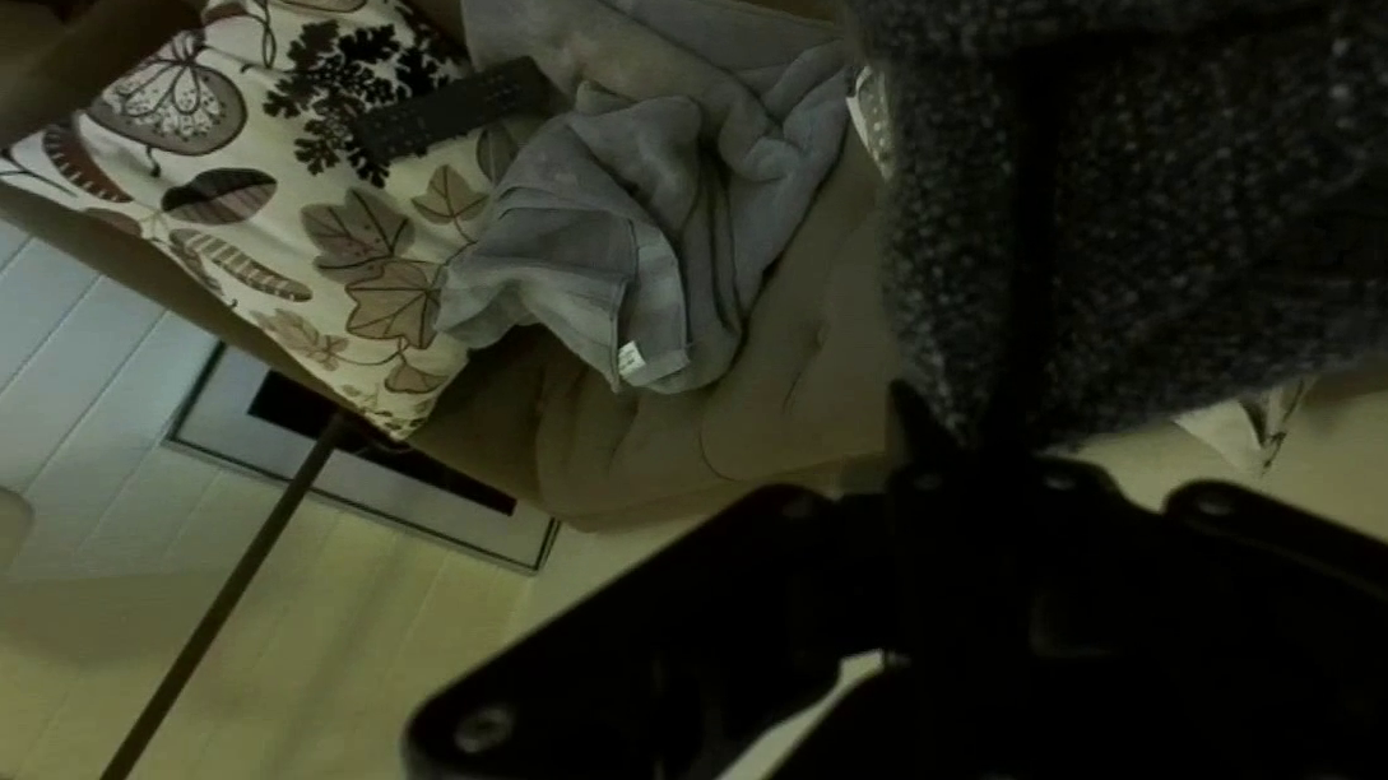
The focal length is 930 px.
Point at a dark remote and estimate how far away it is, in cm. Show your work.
Position in the image: (453, 111)
Endpoints: (356, 141), (549, 81)
Apparent span = sqrt((549 - 356)^2 + (141 - 81)^2) = 202 px
Actual span: about 17.9 cm
Distance = focal length * actual span / apparent span = 930 * 17.9 / 202 = 82.4 cm
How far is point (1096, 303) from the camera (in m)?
0.13
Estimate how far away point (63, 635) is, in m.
1.07
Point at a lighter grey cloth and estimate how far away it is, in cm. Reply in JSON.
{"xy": [645, 208], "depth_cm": 84.0}
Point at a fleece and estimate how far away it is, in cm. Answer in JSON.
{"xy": [1231, 194], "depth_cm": 11.4}
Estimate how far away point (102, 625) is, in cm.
109.0
